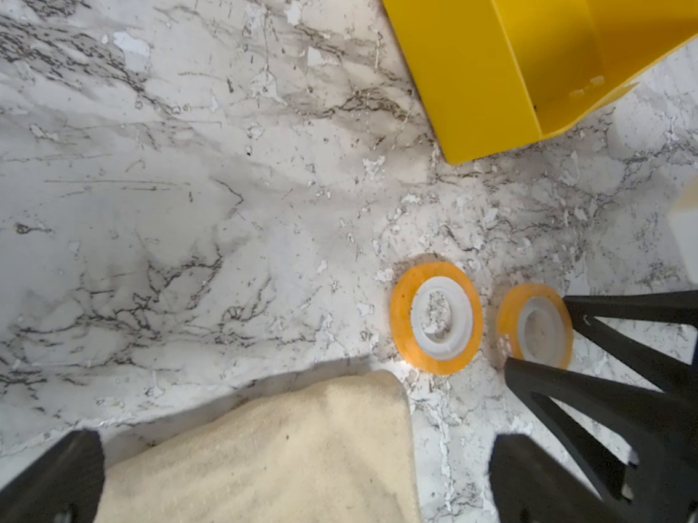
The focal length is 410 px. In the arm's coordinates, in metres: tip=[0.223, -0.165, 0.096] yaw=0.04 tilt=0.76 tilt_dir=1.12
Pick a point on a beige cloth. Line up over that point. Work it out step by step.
Beige cloth: pixel (283, 491)
Where the gripper would land: (209, 383)
Offset right in the image ≈ 0.031 m
Offset up in the image ≈ -0.041 m
Image right, in the arm's axes = (cos(yaw), sin(yaw)) = (cos(0.04), sin(0.04)) = (0.999, 0.040)
Image up, in the arm's axes = (-sin(yaw), cos(yaw)) = (-0.040, 0.999)
Move = offset right × image right + offset up × image up = 0.031 × (0.999, 0.040) + (-0.041) × (-0.040, 0.999) = (0.033, -0.040) m
Target = tip + move = (0.223, -0.165) + (0.033, -0.040) = (0.256, -0.205) m
Distance to move = √(0.033² + (-0.040)²) = 0.052 m
Lined up before the move (within 0.02 m)? 0.052 ≥ 0.02, so no
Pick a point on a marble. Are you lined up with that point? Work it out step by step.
Marble: pixel (78, 184)
Where the gripper would land: (209, 383)
Offset right in the image ≈ -0.056 m
Offset up in the image ≈ 0.074 m
Image right, in the arm's axes = (cos(yaw), sin(yaw)) = (cos(0.04), sin(0.04)) = (0.999, 0.040)
Image up, in the arm's axes = (-sin(yaw), cos(yaw)) = (-0.040, 0.999)
Move = offset right × image right + offset up × image up = -0.056 × (0.999, 0.040) + 0.074 × (-0.040, 0.999) = (-0.059, 0.072) m
Target = tip + move = (0.223, -0.165) + (-0.059, 0.072) = (0.164, -0.093) m
Distance to move = √((-0.059)² + 0.072²) = 0.093 m
Lined up (within 0.02 m)? 0.093 ≥ 0.02, so no
